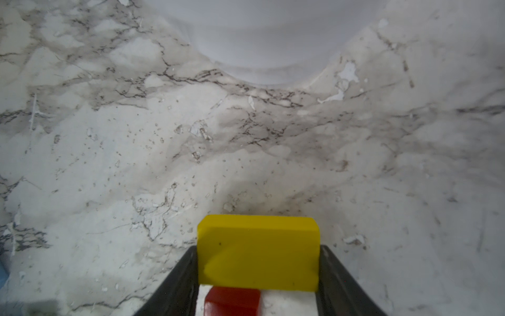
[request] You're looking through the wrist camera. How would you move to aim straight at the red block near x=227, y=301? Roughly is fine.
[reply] Left: 1 cm, down: 2 cm.
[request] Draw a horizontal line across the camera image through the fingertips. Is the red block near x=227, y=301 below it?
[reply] Yes.
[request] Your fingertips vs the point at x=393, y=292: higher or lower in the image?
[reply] Higher.
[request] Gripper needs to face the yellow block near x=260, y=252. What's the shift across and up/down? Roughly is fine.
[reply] Right: 0 cm, up: 1 cm.
